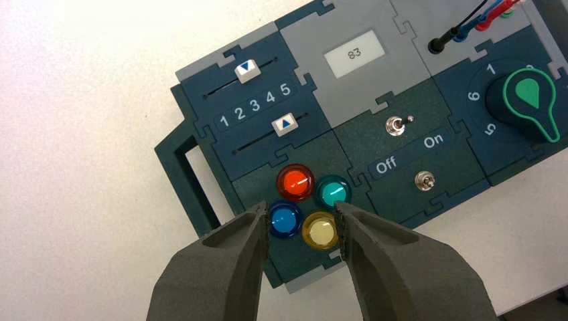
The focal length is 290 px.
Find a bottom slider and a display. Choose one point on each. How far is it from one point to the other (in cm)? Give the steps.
Bottom slider: at (284, 124), depth ≈ 24.7 cm
Display: at (354, 54), depth ≈ 25.6 cm
Gap across the image ≈ 8.9 cm
Depth gap = 25.6 - 24.7 = 0.9 cm
Total distance = √(gap across the image² + depth gap²) = √(8.9² + 0.9²) = 8.9 cm
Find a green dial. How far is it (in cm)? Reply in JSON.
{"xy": [529, 100], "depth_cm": 23.1}
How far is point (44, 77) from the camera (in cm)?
35.1
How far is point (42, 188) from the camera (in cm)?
34.8
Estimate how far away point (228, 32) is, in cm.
34.7
